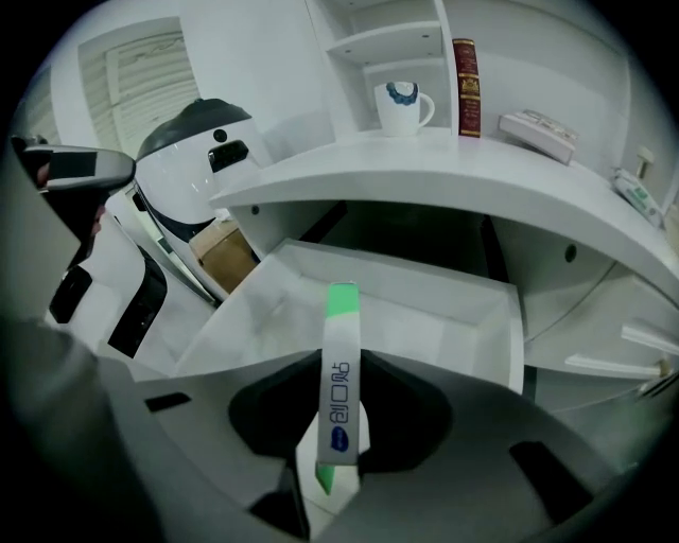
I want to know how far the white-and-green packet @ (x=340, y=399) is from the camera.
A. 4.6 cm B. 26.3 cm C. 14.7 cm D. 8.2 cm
D
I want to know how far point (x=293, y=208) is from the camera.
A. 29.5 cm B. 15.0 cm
A
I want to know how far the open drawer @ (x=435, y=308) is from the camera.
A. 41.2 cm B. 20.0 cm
B
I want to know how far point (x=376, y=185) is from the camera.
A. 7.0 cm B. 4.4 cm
A
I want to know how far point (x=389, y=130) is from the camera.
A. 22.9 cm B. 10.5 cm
A
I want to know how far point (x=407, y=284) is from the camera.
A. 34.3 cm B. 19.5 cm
B
